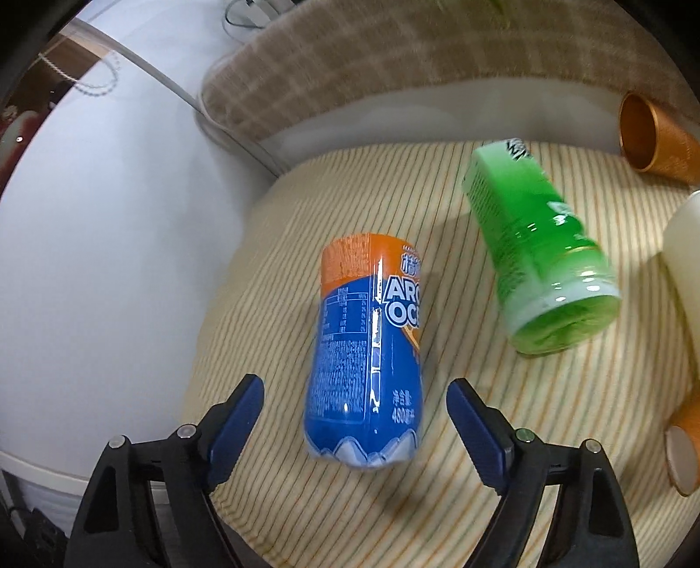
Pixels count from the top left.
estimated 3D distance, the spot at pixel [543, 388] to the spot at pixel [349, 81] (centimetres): 31.0
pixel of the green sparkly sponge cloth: can't see any green sparkly sponge cloth
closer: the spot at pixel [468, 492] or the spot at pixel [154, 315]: spot at pixel [468, 492]
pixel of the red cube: red cube not visible
